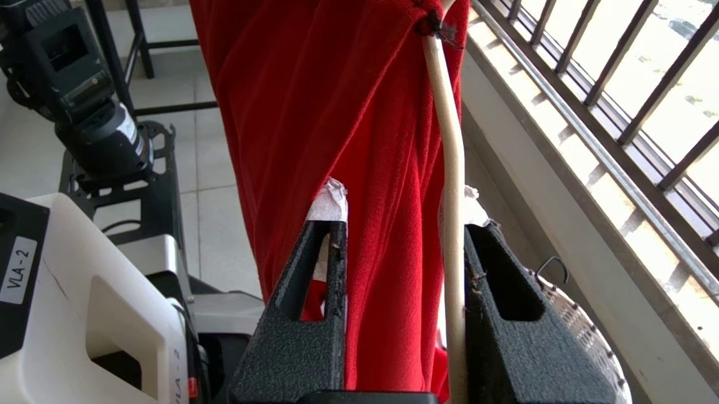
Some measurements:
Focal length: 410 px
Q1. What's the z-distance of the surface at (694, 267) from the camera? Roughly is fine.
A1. 30 in

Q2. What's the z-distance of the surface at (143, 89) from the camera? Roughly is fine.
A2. 59 in

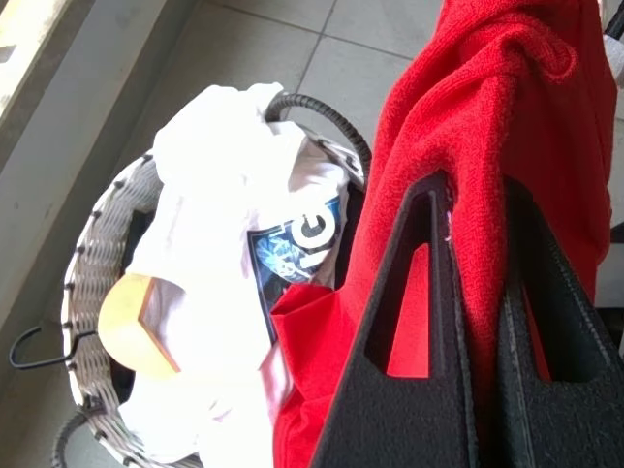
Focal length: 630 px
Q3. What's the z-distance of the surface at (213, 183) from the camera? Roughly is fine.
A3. 27 in

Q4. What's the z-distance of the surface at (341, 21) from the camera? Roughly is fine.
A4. 45 in

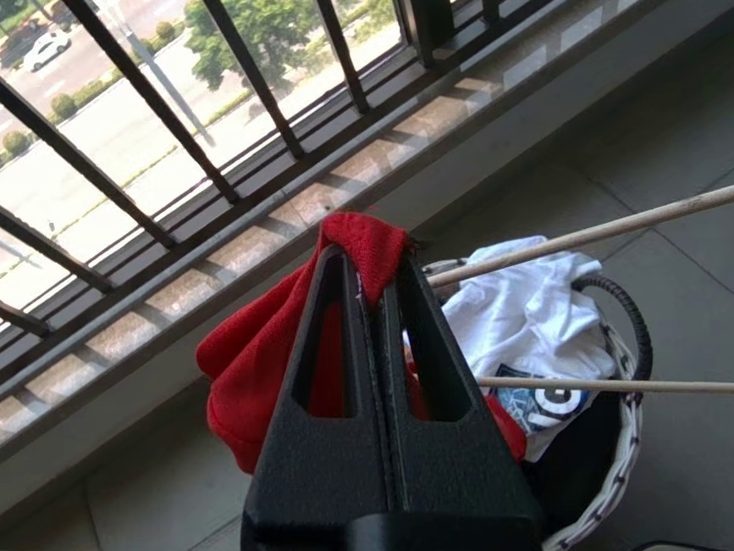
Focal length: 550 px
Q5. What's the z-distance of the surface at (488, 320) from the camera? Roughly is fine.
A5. 27 in

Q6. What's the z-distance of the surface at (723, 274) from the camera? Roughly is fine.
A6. 40 in

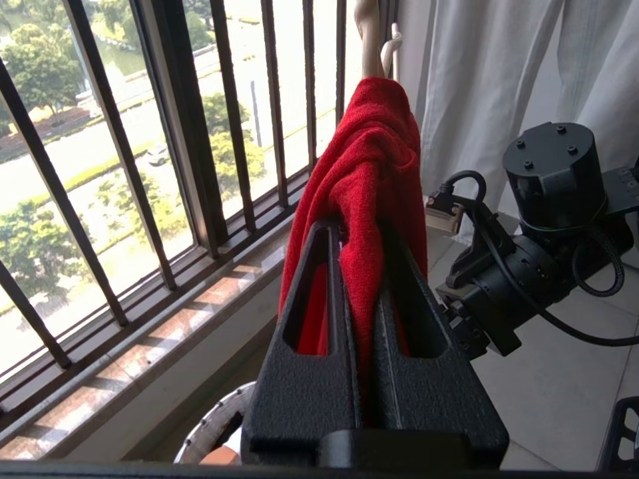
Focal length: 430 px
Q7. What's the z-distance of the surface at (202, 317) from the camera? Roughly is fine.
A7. 40 in

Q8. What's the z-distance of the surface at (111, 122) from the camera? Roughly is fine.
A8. 29 in

